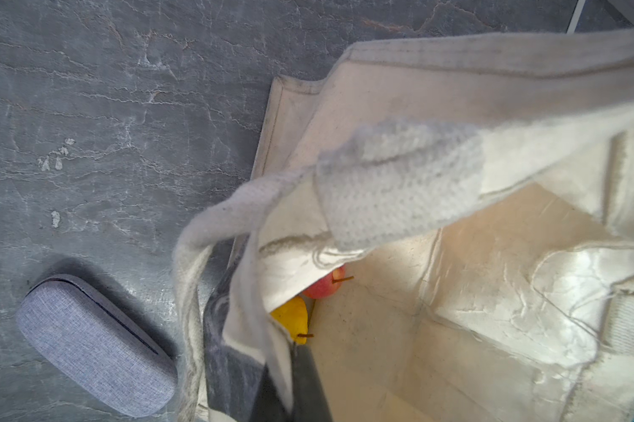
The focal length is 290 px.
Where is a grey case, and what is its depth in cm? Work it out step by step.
Position in the image: (74, 326)
Edge pixels: (31, 290), (166, 403)
Span in the image = √((166 - 31)² + (403 - 290)²) = 176 px
Physical span ≈ 15.8 cm
Depth = focal length · physical span / span in the image = 290 · 15.8 / 176 = 26.0 cm
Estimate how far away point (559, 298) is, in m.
0.192
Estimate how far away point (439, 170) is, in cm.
6.6
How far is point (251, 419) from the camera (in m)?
0.065
